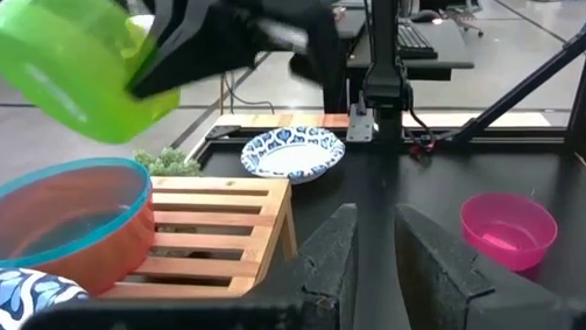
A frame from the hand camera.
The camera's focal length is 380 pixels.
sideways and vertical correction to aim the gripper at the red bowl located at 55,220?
Translate 237 mm left and 94 mm down.
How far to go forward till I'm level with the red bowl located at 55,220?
Approximately 161 mm.
